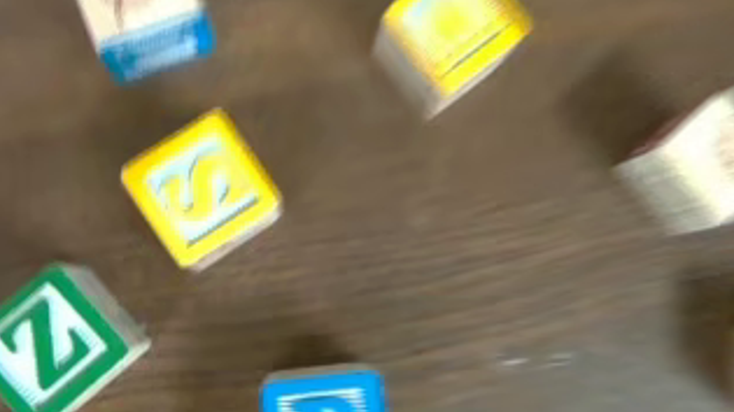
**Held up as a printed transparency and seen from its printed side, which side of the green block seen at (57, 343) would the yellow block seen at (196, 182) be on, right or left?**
Right.

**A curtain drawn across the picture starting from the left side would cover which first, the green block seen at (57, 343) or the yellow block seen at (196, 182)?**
The green block.

